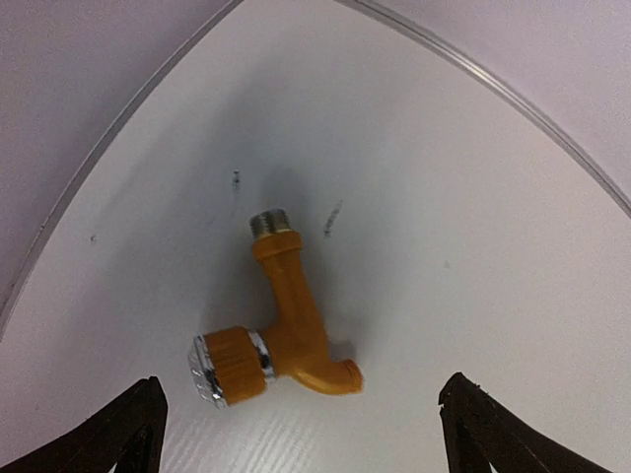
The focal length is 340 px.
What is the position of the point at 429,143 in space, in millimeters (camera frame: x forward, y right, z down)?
(228, 89, -63)

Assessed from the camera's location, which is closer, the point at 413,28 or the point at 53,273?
the point at 53,273

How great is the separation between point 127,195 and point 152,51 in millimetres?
112

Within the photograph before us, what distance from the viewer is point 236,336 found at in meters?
0.154

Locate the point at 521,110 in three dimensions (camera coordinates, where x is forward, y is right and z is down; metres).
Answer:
(0.258, 0.200, -0.112)

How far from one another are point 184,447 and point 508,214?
27.3cm

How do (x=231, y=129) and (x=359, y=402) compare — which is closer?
(x=359, y=402)

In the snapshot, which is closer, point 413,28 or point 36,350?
point 36,350

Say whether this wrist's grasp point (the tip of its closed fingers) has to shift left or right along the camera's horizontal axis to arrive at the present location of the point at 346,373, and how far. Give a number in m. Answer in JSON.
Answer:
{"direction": "right", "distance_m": 0.021}

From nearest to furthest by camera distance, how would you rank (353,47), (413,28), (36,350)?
(36,350) → (353,47) → (413,28)

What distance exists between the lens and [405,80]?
9.41 inches

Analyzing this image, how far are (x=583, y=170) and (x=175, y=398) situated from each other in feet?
1.299

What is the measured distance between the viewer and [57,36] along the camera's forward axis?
0.125 metres

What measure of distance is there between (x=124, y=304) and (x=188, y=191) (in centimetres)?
7.9

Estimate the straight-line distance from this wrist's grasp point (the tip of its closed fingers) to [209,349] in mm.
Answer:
71

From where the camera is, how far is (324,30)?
0.788 ft

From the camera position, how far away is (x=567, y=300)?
0.217m

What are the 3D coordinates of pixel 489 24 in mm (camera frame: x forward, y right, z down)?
(248, 175, -198)

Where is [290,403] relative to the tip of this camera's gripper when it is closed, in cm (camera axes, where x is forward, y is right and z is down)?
(8.1, -1.0, 4.7)

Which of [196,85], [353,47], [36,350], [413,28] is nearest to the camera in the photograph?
[36,350]

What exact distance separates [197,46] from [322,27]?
0.334ft

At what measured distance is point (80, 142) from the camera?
0.608ft

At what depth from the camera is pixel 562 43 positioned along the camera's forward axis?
0.215 meters

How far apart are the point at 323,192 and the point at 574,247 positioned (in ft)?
0.750

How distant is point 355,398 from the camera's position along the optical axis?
0.180 m

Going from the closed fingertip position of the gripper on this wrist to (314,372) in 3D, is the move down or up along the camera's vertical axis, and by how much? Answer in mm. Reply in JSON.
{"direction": "down", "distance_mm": 20}

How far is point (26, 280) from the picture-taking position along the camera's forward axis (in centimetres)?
16.6
